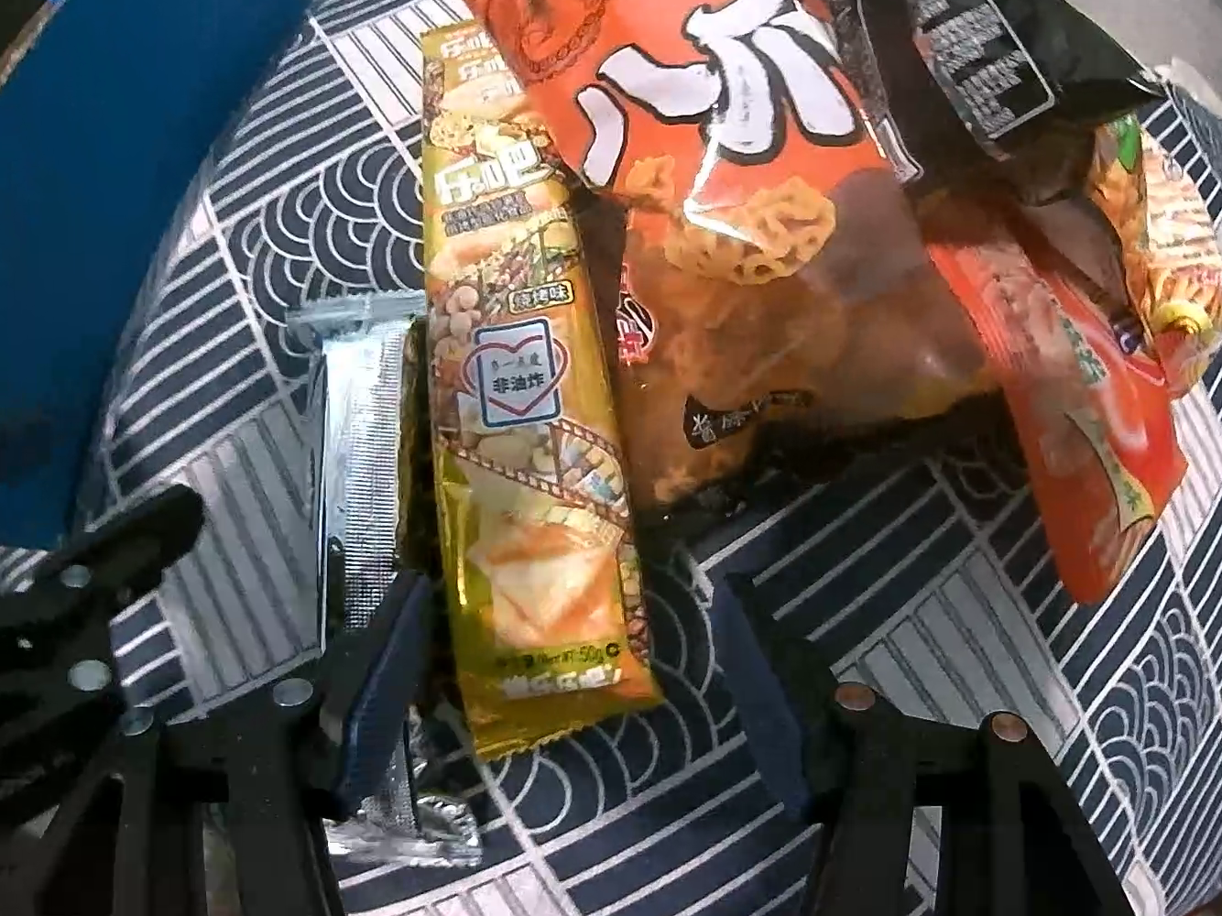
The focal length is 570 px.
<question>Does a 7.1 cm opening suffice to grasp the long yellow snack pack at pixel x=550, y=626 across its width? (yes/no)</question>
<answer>Yes</answer>
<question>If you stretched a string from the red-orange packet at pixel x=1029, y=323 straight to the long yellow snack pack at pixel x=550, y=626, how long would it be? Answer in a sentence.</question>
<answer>The distance from the red-orange packet at pixel x=1029, y=323 to the long yellow snack pack at pixel x=550, y=626 is 13.1 cm.</answer>
